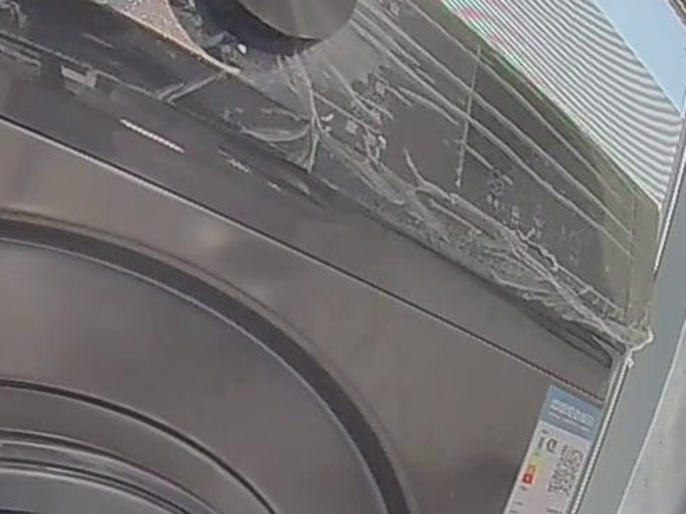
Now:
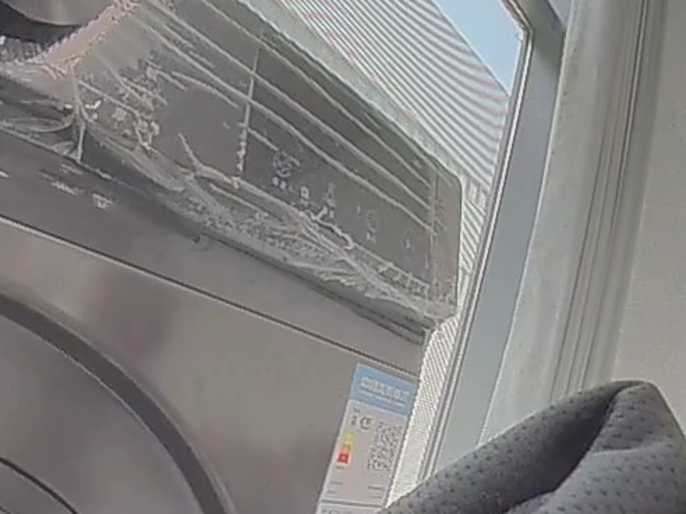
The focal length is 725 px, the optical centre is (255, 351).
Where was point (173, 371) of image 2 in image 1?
[380, 380]
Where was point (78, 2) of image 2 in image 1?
[318, 15]
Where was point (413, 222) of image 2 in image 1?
[612, 245]
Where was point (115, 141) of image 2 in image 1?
[346, 153]
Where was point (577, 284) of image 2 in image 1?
out of view
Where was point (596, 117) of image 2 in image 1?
out of view
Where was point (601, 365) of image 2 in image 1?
out of view
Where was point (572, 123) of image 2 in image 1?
out of view
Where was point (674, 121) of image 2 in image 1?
out of view
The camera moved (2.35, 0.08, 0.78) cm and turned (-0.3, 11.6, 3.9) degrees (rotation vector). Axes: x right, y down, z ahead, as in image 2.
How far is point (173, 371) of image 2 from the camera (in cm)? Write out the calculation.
In image 1: (380, 380)
Lens distortion: small
Corrected for the turn = (380, 380) rotated by (0.3, -11.6, -3.9) degrees = (234, 372)
Shift in x = 234 − 173 = 61 px
Pixels from centre = 234 − 255 = -21 px
Depth = (focal length × move right − pixels from centre × move ahead) / shift = (725 × 2.35 − (-21) × 0.78) / 61 = (1703.75 − (-16.38)) / 61 = 1720.13 / 61 = 28.2 cm
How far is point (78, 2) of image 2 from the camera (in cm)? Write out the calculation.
In image 1: (318, 15)
Lens distortion: too large to triangulate
Depth by eye ≈ 20.7 cm
